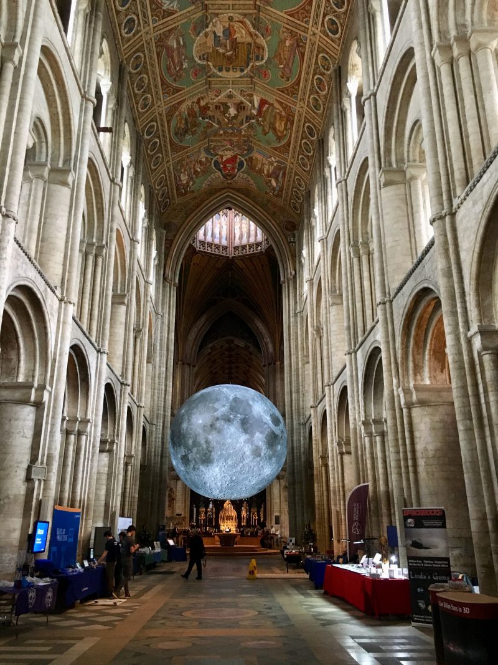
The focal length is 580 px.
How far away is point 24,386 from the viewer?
10.2 metres

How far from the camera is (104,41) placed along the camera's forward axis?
52.0 feet

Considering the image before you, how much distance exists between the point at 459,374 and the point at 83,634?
5747 mm

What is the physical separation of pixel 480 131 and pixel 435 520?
5.49 meters

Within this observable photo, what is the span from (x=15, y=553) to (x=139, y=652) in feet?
14.5

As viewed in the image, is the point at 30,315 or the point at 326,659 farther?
the point at 30,315

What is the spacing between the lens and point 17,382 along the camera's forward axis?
1020 centimetres

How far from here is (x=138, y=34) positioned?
56.6 feet

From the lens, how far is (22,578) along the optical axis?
282 inches

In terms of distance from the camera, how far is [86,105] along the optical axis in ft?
42.8

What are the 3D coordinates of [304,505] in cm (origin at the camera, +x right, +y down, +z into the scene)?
(230, 712, 2386)

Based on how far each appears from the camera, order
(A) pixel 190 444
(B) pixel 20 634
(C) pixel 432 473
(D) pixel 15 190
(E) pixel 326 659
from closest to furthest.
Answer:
(E) pixel 326 659 → (B) pixel 20 634 → (D) pixel 15 190 → (C) pixel 432 473 → (A) pixel 190 444

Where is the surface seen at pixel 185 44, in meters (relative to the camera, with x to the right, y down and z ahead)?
(-2.06, -9.39, 18.88)

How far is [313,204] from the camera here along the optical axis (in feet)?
75.2

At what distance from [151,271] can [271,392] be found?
53.7 feet

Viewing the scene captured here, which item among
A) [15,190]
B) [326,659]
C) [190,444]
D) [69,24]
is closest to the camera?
[326,659]

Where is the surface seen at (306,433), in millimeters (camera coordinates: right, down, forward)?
(2418, 4234, 24266)

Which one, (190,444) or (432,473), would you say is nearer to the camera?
(432,473)

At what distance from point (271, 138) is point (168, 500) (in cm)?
2524

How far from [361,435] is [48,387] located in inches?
297

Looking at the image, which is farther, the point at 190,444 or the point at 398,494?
the point at 190,444

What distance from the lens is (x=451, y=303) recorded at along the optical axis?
27.4 ft

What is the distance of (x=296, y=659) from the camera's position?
542 cm
